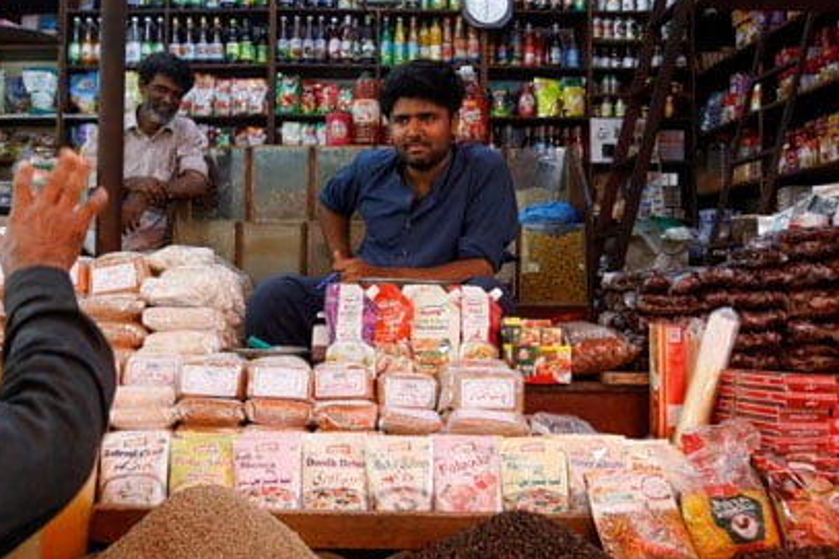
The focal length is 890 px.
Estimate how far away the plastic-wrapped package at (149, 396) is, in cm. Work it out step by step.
Endpoints: (114, 396), (176, 396)
Physical span: about 12.5 cm
Apparent span = 176 - 114 = 62 px
Depth = focal length * physical span / apparent span = 890 * 12.5 / 62 = 179.4 cm
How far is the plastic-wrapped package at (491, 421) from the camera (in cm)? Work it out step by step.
Endpoints: (444, 421), (528, 425)
Physical span: about 16.4 cm
Apparent span = sqrt((528 - 444)^2 + (425 - 421)^2) = 84 px
Depth = focal length * physical span / apparent span = 890 * 16.4 / 84 = 173.8 cm
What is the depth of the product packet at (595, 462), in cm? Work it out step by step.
Endpoints: (587, 434), (587, 513)
Physical span: about 14.3 cm
Apparent span = 513 - 434 = 79 px
Depth = focal length * physical span / apparent span = 890 * 14.3 / 79 = 161.1 cm
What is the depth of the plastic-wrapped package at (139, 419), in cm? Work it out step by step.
Endpoints: (109, 420), (178, 417)
Physical span: about 13.6 cm
Apparent span = sqrt((178 - 109)^2 + (420 - 417)^2) = 69 px
Depth = focal length * physical span / apparent span = 890 * 13.6 / 69 = 175.4 cm
